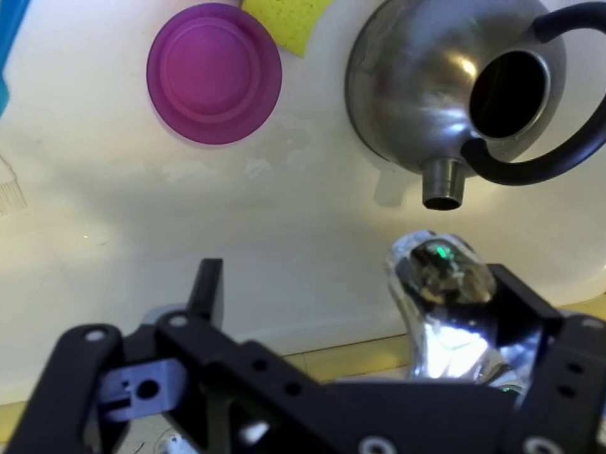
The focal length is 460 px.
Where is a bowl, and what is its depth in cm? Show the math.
Pixel: (209, 72)
Edges: (146, 74), (281, 74)
Size in the image = 281 − 146 = 135 px
Physical size ≈ 12.2 cm
Depth = focal length × physical size / size in the image = 460 × 12.2 / 135 = 41.6 cm
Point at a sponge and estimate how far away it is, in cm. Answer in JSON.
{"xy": [290, 22], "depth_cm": 42.4}
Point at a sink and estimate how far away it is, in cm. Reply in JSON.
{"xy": [116, 284], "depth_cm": 48.1}
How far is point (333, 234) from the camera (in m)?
0.549
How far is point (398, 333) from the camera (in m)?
0.448
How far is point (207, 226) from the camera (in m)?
0.511
